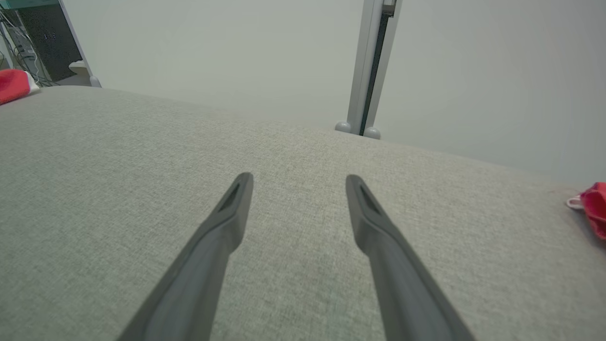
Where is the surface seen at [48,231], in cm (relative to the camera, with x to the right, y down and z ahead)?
(-16.4, 4.0, 14.4)

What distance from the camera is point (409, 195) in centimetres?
18.9

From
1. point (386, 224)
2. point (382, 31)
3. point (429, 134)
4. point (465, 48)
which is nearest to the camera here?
point (386, 224)

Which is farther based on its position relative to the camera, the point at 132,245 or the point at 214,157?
the point at 214,157

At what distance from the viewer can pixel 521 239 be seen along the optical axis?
0.158 metres

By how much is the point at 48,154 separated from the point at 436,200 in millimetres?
353

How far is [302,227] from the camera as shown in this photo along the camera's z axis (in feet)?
0.509

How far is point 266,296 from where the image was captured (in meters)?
0.119

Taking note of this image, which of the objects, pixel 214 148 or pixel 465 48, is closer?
pixel 214 148

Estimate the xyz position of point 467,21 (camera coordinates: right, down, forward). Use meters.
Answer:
(0.276, -0.251, 0.384)

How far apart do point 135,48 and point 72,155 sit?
0.667 m

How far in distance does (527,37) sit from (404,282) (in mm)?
515

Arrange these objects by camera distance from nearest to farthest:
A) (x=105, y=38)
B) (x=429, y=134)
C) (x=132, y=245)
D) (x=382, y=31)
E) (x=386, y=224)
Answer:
(x=386, y=224) → (x=132, y=245) → (x=382, y=31) → (x=429, y=134) → (x=105, y=38)

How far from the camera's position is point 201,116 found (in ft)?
1.028

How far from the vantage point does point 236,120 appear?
0.308 m

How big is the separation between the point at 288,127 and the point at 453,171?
0.185 meters

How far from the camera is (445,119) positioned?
48.3cm

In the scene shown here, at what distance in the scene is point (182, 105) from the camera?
352 mm

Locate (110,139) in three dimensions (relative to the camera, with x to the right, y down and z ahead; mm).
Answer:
(-201, -32, 240)

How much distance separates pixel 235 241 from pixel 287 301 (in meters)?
0.055

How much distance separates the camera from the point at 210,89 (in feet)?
2.209

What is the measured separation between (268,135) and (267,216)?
0.131 meters

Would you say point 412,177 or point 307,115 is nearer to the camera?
point 412,177
